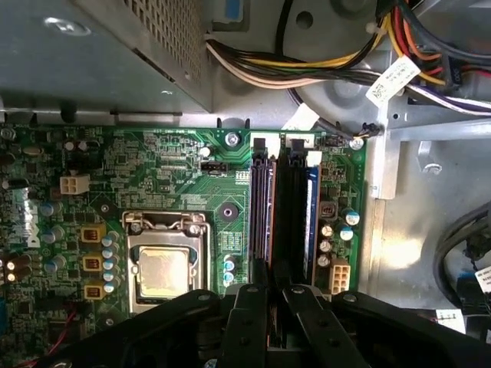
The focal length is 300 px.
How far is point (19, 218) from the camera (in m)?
0.186
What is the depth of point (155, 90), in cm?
10.6
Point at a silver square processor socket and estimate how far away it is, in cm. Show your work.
Pixel: (164, 266)
Endpoints: (140, 272), (189, 272)
Size in the image = 189 - 140 = 49 px
Physical size ≈ 3.0 cm
Depth = focal length × physical size / size in the image = 300 × 3.0 / 49 = 18.4 cm
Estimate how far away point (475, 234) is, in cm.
18.7
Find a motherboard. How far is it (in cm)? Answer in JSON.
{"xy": [123, 218], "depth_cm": 17.8}
